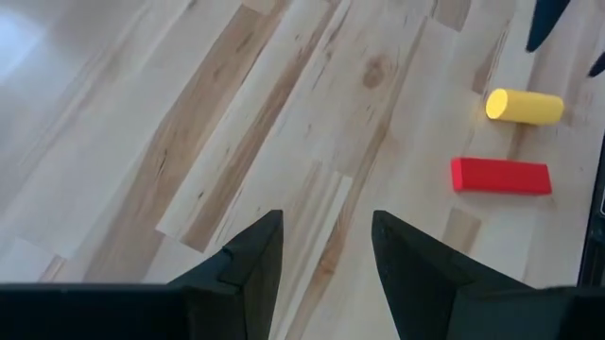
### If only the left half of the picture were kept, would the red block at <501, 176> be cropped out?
yes

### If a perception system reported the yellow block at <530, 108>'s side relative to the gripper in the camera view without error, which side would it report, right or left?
right

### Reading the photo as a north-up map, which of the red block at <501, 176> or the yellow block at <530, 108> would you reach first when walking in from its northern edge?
the yellow block

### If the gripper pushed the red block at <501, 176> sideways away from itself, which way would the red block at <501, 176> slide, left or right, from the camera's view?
right

